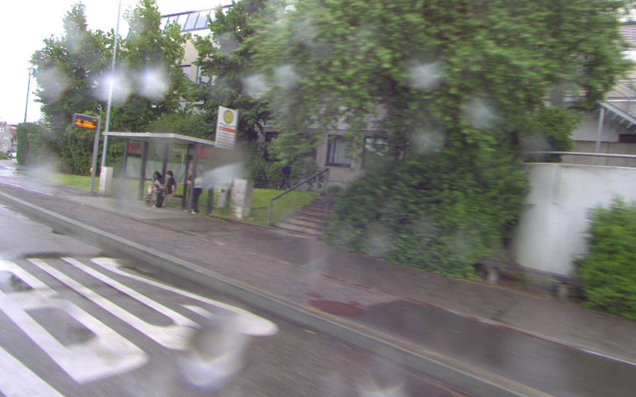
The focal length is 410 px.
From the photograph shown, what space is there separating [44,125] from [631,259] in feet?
129

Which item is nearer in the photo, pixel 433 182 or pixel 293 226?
pixel 433 182

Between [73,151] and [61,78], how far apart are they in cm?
494

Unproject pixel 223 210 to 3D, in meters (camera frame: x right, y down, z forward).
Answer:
(-3.14, 0.39, 13.62)

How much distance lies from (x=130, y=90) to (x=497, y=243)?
78.1 feet

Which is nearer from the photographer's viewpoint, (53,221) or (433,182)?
(433,182)

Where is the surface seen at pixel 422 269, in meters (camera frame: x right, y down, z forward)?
(2.30, 1.51, 8.92)

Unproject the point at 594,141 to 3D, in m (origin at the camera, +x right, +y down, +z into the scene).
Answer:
(12.51, -2.48, 18.11)

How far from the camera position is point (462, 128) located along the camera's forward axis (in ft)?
28.4

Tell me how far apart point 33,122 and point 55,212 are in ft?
122

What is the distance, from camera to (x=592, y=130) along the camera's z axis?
18.2 m

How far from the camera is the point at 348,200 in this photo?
34.7ft

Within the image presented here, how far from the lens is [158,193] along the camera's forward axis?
14952 millimetres

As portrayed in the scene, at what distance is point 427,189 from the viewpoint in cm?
934

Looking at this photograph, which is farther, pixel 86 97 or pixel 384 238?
pixel 86 97

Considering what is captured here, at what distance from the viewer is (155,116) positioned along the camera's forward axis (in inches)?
1079

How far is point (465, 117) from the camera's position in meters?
8.05

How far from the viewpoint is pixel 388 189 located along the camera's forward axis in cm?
948

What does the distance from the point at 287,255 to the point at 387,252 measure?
247cm

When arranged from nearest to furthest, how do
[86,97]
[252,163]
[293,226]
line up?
[293,226]
[252,163]
[86,97]

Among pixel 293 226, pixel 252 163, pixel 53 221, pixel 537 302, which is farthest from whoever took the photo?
pixel 252 163

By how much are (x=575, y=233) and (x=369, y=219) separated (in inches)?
177

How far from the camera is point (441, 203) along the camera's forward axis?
8.97 meters
